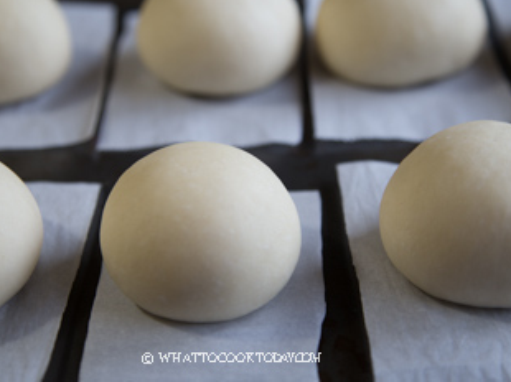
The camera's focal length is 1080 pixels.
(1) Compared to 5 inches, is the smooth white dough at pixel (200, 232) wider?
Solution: No.
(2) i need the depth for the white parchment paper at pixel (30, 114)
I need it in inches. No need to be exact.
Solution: 17 inches.
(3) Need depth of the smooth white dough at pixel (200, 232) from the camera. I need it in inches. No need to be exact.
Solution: 12 inches.
